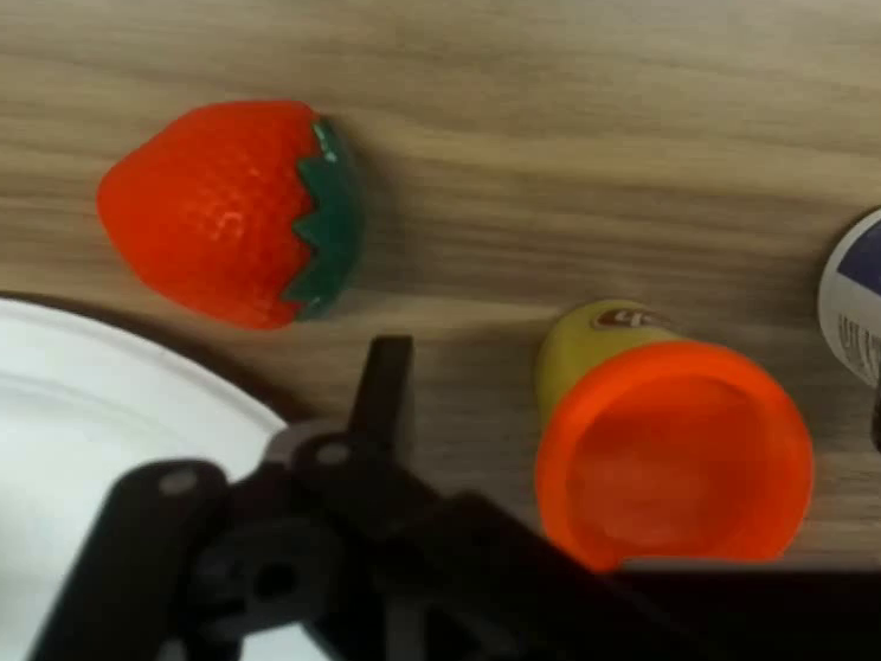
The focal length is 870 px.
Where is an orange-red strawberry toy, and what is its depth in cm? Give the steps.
Location: (219, 215)
Endpoints: (114, 246), (360, 189)
Apparent size = sqrt((360 - 114)^2 + (246 - 189)^2) = 253 px
Actual size ≈ 4.7 cm
Depth = focal length * actual size / apparent size = 870 * 4.7 / 253 = 16.2 cm
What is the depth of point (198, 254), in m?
0.155
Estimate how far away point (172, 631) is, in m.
0.084
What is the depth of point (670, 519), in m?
0.165
